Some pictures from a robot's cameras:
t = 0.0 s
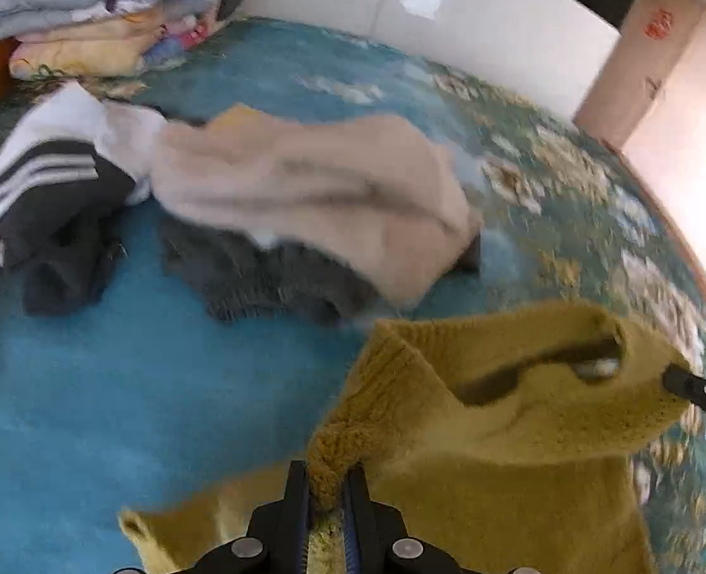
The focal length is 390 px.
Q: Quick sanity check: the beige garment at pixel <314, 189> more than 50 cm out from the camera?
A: no
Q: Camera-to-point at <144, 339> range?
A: approx. 30.8 cm
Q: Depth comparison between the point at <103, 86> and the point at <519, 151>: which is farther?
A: the point at <519, 151>
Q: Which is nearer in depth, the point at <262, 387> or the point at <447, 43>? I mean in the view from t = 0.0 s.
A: the point at <262, 387>
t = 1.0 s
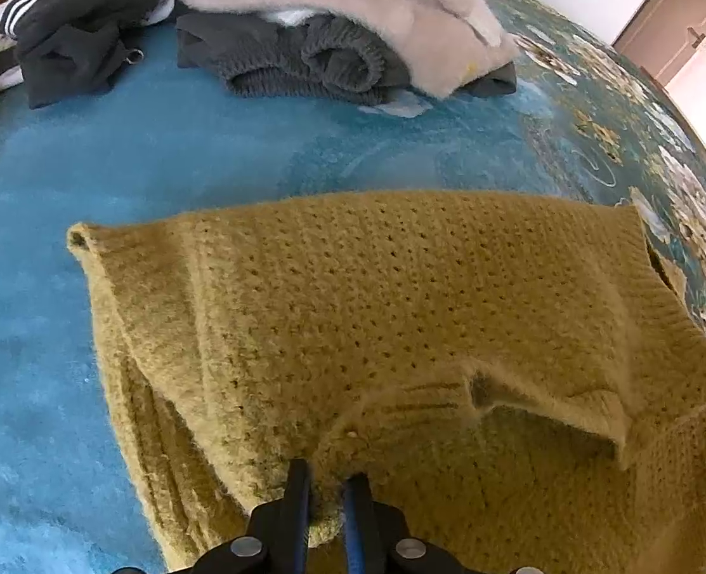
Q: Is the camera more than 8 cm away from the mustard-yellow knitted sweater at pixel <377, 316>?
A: yes
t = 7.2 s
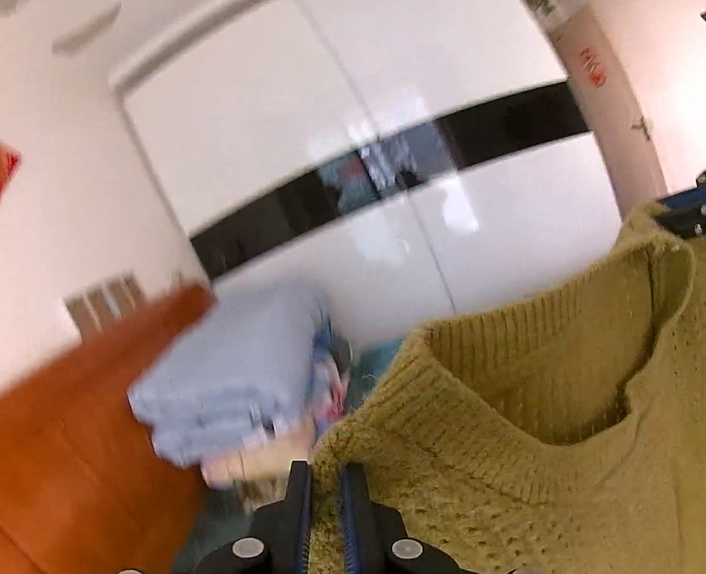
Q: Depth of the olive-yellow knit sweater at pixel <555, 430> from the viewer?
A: approx. 15.7 cm
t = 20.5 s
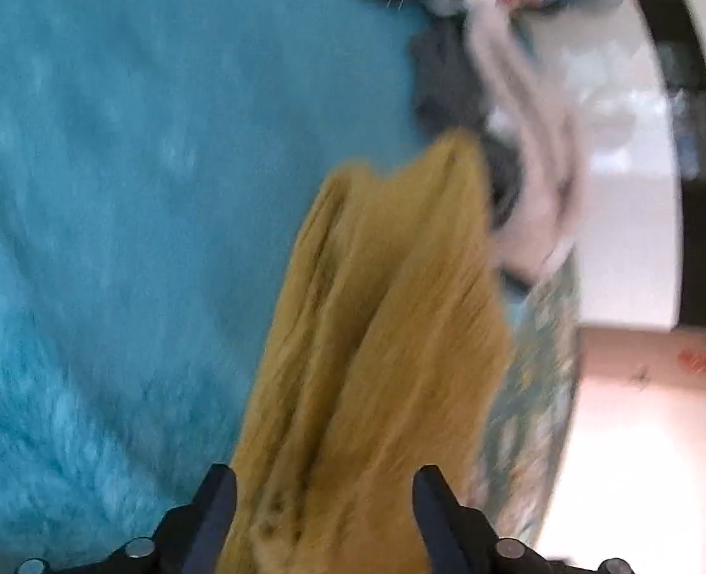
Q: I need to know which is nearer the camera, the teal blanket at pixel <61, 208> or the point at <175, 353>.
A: the teal blanket at pixel <61, 208>
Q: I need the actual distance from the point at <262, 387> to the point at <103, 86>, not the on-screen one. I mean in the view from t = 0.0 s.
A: approx. 77.2 cm
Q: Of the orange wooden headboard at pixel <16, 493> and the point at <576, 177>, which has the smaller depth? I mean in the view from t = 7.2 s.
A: the orange wooden headboard at pixel <16, 493>
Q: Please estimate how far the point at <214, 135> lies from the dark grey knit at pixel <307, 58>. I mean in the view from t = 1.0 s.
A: approx. 9.7 cm
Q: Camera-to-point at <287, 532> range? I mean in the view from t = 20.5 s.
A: approx. 13.9 cm
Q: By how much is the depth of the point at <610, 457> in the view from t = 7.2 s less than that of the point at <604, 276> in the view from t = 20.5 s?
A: 156.4 cm
